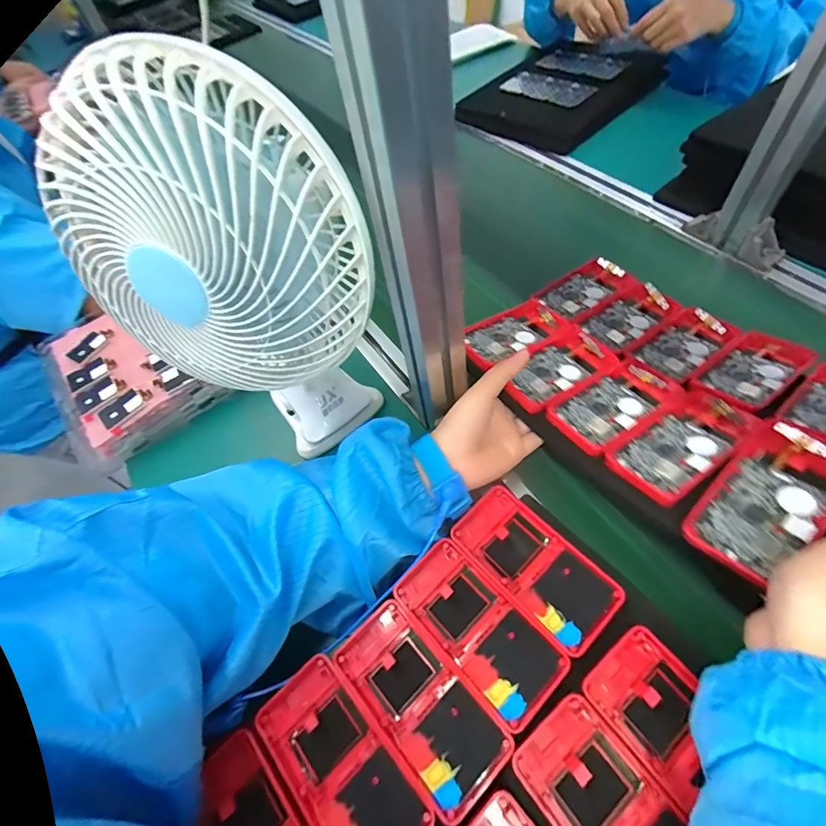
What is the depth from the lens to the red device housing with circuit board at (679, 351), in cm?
44.0
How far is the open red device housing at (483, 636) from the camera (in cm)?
30.9
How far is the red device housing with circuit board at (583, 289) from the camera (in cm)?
50.4
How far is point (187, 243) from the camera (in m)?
0.271
